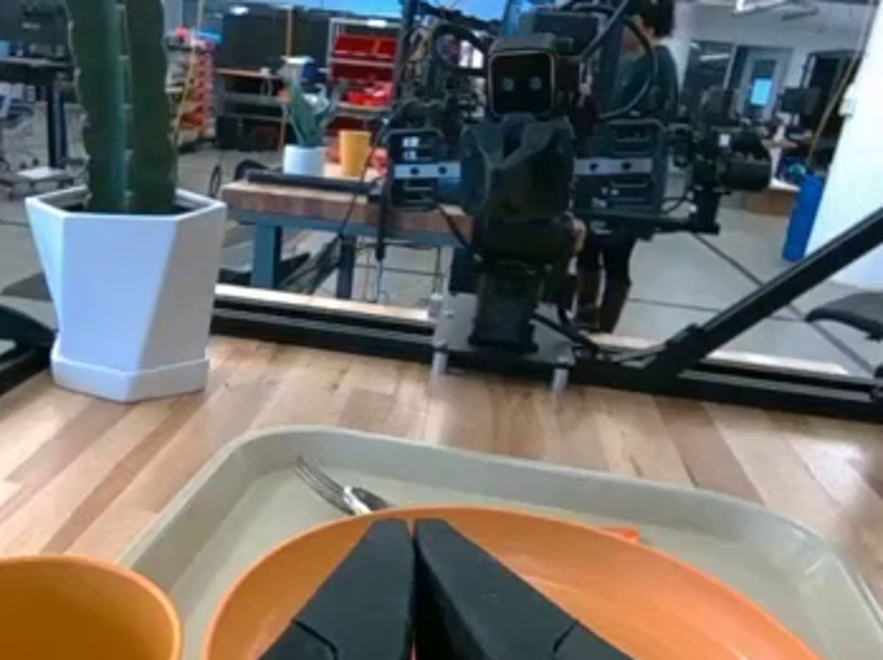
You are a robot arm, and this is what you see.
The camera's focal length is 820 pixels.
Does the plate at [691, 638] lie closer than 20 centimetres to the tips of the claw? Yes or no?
No

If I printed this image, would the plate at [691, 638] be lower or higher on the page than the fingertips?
Lower

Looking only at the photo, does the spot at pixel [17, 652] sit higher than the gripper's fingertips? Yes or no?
No

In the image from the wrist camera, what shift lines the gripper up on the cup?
Left: 10 centimetres, then down: 8 centimetres

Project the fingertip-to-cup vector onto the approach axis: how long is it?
9 centimetres

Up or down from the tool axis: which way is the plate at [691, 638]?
Down

